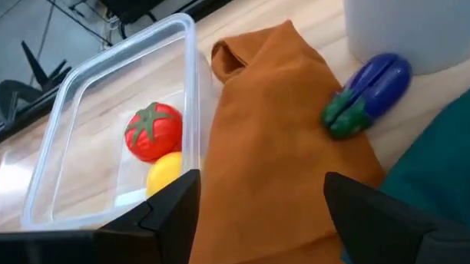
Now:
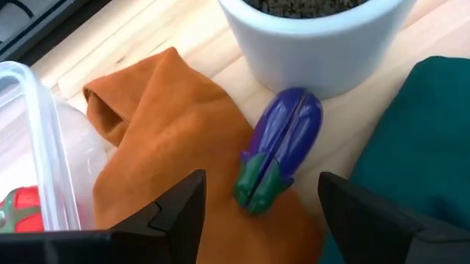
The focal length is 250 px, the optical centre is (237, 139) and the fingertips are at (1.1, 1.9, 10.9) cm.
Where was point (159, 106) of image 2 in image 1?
[273, 54]
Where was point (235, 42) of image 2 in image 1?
[342, 24]
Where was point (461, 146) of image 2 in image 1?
out of view
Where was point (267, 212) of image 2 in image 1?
[346, 141]
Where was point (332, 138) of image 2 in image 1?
[415, 107]
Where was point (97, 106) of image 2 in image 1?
[223, 56]
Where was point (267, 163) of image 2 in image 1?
[354, 99]
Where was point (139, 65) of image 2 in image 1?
[261, 32]
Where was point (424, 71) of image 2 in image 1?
out of view
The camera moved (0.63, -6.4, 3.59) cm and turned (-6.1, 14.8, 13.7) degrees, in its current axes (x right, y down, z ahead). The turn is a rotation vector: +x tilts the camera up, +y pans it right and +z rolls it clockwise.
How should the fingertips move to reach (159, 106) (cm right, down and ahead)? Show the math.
Same point in image 1: (273, 54)
Lens distortion: small
Corrected for the turn = (273, 54) rotated by (6.1, -14.8, -13.7) degrees = (183, 24)
Parallax in y = 24 - 106 = -82 px
Pixels from centre = 24 - 139 = -115 px
Depth = (focal length × move down - pixels from centre × move ahead) / parallax = (250 × (-6.4) - (-115) × 3.59) / (-82) = (-1600 - (-412.85)) / (-82) = -1187.15 / (-82) = 14.5 cm
Right of the camera = (x - centre x) × depth / focal length = (159 - 237) × 14.5 / 250 = -4.5 cm
Down from the camera = (y - centre y) × depth / focal length = (106 - 139) × 14.5 / 250 = -1.9 cm
Offset = (right, down, depth) - fingertips = (-4.5, -1.9, 14.5) - (1.1, 1.9, 10.9) = (-5.6, -3.8, 3.6) cm
Would the fingertips close on that exact spot? no
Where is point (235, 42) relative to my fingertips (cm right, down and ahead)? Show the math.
Same point in image 1: (342, 24)
Lens distortion: small
Corrected for the turn = (342, 24) rotated by (6.1, -14.8, -13.7) degrees = (244, -16)
Parallax in y = -16 - 42 = -58 px
Pixels from centre = -16 - 139 = -155 px
Depth = (focal length × move down - pixels from centre × move ahead) / parallax = (250 × (-6.4) - (-155) × 3.59) / (-58) = (-1600 - (-556.45)) / (-58) = -1043.55 / (-58) = 18.0 cm
Right of the camera = (x - centre x) × depth / focal length = (235 - 237) × 18.0 / 250 = -0.1 cm
Down from the camera = (y - centre y) × depth / focal length = (42 - 139) × 18.0 / 250 = -7.0 cm
Offset = (right, down, depth) - fingertips = (-0.1, -7.0, 18.0) - (1.1, 1.9, 10.9) = (-1.2, -8.9, 7.1) cm
Would the fingertips close on that exact spot? no
